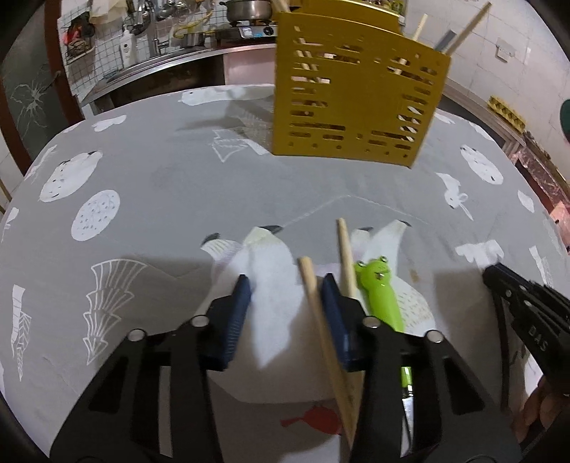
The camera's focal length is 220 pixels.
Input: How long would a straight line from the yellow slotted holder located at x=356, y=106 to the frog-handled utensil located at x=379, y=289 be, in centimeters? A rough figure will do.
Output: Around 14 cm
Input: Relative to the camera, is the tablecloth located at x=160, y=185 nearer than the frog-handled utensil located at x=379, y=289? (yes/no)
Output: No
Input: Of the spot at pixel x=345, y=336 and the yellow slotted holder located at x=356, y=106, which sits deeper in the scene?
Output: The yellow slotted holder located at x=356, y=106
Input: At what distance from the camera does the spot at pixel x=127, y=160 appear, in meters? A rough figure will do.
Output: Around 0.19 m
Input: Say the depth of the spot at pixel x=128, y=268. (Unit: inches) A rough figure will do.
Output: Around 5 in
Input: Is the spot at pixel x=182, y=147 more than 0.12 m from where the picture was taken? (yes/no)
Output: Yes
